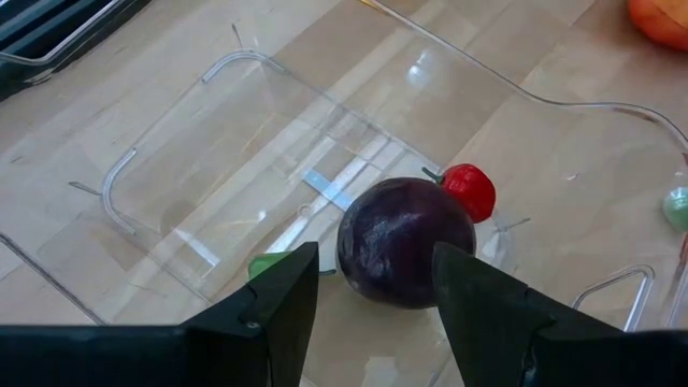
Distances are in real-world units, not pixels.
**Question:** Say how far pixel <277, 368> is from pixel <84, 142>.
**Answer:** I get 22.9cm.

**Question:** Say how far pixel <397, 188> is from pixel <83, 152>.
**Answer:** I get 20.0cm.

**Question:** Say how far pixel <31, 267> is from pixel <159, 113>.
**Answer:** I get 11.5cm.

